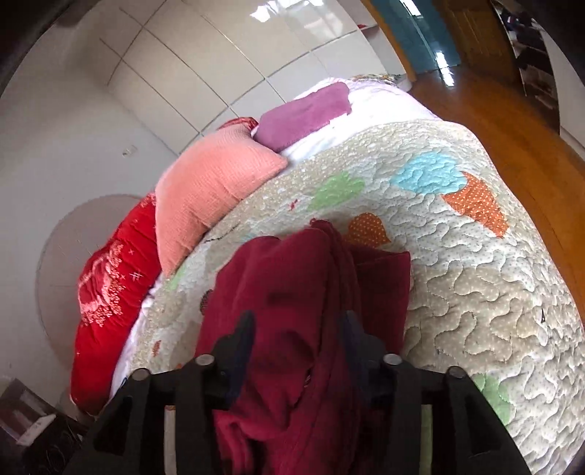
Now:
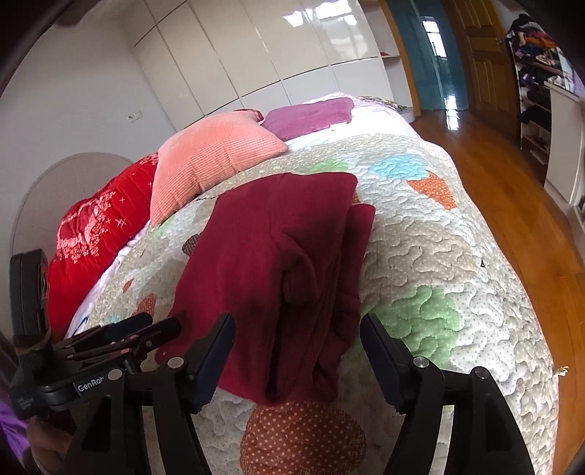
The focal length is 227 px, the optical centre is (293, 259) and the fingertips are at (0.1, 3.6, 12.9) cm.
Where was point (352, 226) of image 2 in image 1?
[385, 289]
